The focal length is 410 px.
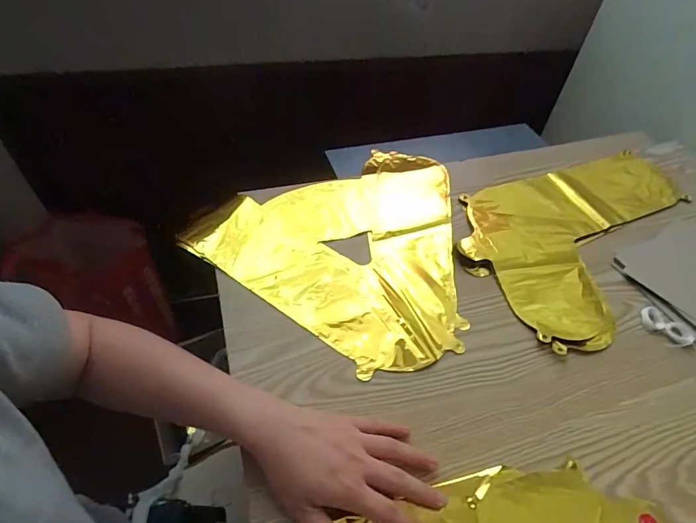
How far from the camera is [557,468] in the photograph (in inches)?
14.17

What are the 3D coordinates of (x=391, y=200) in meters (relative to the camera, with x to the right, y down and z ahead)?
(0.062, -0.086, 0.582)

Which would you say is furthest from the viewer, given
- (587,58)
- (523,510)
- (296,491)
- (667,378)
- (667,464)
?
(587,58)

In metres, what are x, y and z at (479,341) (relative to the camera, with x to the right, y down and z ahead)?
(0.142, 0.086, 0.441)

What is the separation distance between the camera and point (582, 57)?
94.5cm

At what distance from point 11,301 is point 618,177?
76.4 cm

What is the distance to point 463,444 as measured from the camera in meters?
0.367

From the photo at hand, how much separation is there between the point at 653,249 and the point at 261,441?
0.544 m

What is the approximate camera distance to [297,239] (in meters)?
0.518

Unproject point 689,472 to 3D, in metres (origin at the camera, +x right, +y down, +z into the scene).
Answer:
(0.306, 0.189, 0.367)

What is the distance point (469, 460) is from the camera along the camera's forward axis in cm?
35.7

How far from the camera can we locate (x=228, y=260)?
48.2cm

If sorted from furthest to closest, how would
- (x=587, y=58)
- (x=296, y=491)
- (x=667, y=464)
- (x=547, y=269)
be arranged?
1. (x=587, y=58)
2. (x=547, y=269)
3. (x=667, y=464)
4. (x=296, y=491)

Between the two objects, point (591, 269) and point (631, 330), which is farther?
point (591, 269)

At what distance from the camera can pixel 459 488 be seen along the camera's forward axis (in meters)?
0.341

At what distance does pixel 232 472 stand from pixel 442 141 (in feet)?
2.124

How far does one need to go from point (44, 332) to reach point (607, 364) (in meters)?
0.520

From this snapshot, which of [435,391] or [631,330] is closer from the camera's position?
[435,391]

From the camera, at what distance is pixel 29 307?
0.304 metres

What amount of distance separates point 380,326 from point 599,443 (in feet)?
0.752

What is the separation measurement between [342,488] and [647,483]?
0.274m

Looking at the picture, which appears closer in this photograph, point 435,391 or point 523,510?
point 523,510

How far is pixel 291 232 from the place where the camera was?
0.527 meters
